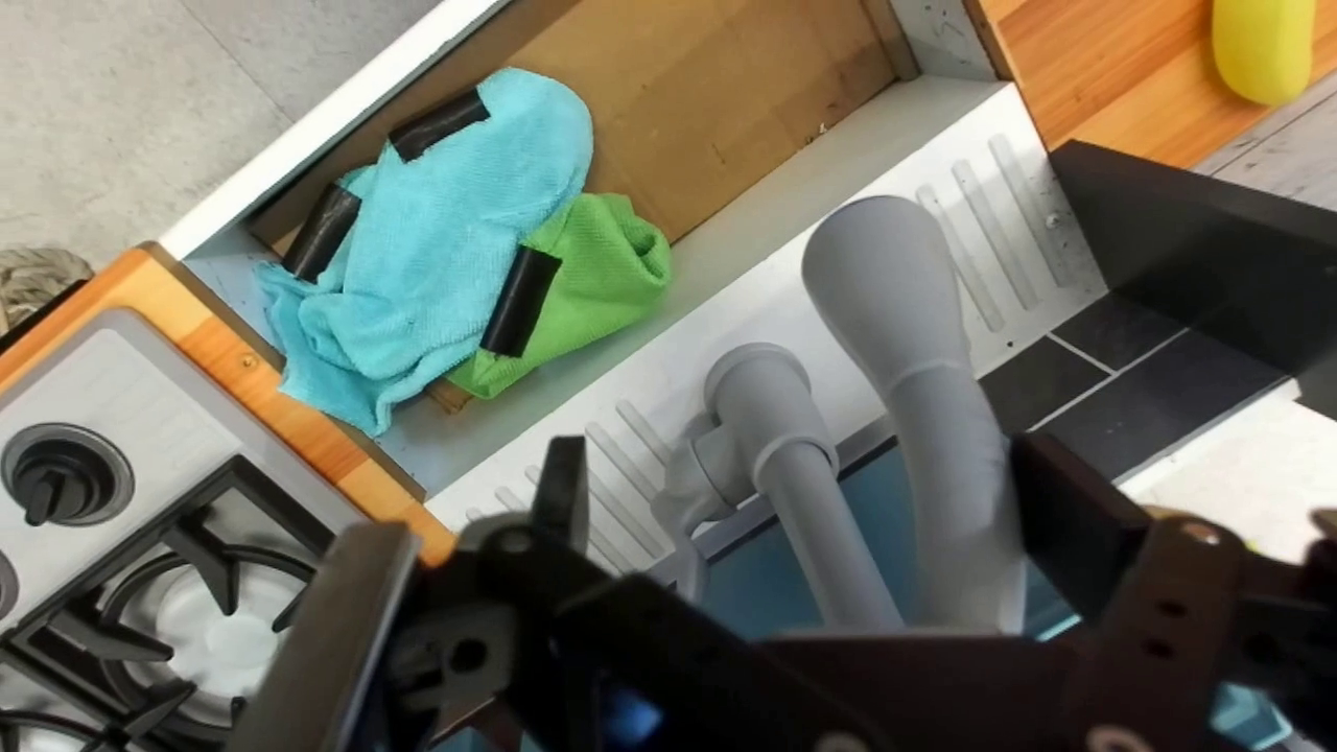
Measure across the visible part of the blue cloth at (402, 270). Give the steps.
Physical size: about 19.3 cm
Endpoints: (287, 393), (571, 92)
Size in the image = sqrt((571 - 287)^2 + (393 - 92)^2) = 414 px
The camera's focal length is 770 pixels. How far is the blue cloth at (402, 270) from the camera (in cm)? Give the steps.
Depth = focal length * physical size / size in the image = 770 * 19.3 / 414 = 35.9 cm
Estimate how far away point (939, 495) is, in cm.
16.4
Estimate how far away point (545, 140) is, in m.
0.364
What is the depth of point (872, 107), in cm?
41.4
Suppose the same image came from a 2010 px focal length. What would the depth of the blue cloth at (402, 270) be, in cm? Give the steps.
Depth = focal length * physical size / size in the image = 2010 * 19.3 / 414 = 93.7 cm
